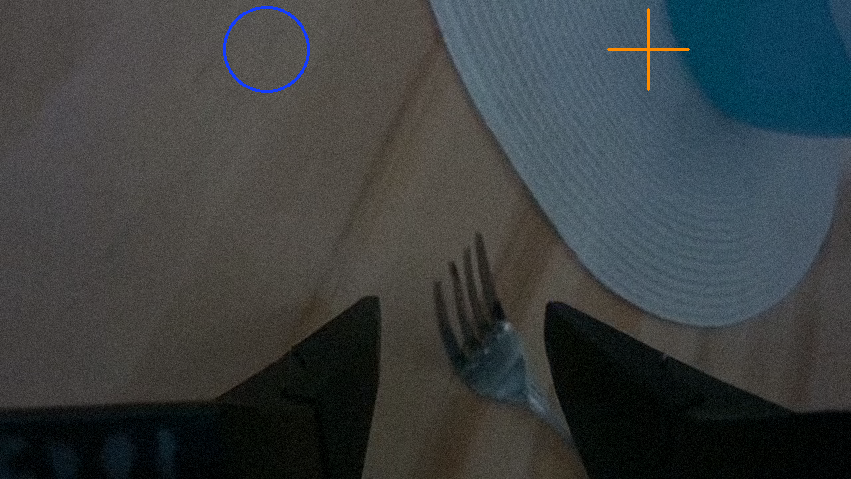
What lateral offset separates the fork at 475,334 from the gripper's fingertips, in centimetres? 0.6 to the right
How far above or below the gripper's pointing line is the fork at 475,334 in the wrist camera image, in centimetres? 2.6 down
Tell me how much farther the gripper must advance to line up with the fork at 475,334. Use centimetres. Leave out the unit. 3.7
